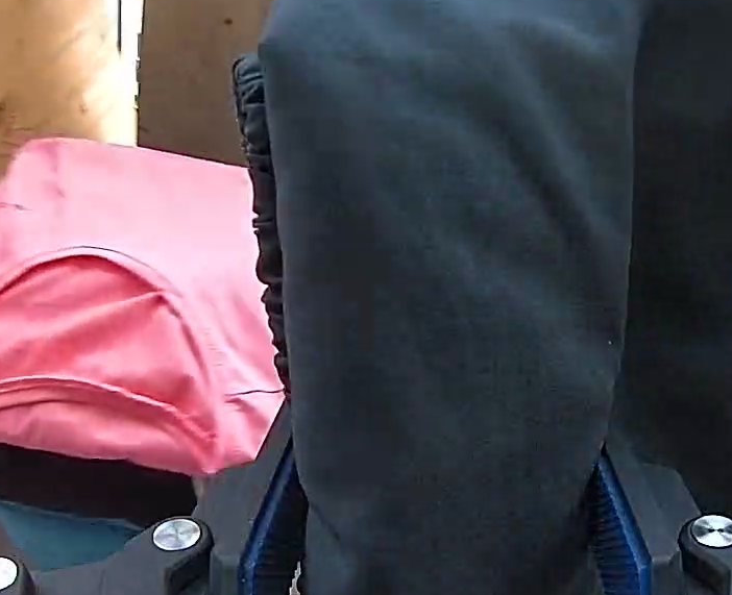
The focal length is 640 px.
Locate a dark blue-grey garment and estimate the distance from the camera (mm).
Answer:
(561, 158), 86 mm

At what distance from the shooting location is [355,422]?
0.083 meters

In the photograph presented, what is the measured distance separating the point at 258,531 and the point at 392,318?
0.109 ft

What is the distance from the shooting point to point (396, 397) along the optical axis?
3.23 inches

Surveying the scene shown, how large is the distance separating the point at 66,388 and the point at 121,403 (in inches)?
1.66

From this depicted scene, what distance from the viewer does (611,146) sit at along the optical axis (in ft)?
0.297

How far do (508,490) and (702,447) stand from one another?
2.33 inches

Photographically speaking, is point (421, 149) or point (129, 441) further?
point (129, 441)

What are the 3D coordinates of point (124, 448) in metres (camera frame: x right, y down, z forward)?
(-0.158, 0.099, 0.390)

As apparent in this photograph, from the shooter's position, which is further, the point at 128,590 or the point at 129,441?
the point at 129,441

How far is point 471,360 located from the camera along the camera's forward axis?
8.3 cm

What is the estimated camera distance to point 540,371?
8.4cm

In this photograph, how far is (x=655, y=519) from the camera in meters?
0.078

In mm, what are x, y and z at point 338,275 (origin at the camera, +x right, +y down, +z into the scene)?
(-3, -3, 80)

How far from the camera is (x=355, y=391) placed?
0.083 meters

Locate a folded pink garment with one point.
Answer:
[93, 306]

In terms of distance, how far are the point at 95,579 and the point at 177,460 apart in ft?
1.103

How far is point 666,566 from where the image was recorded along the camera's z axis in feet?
0.225

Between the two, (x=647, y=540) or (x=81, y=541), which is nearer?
(x=647, y=540)
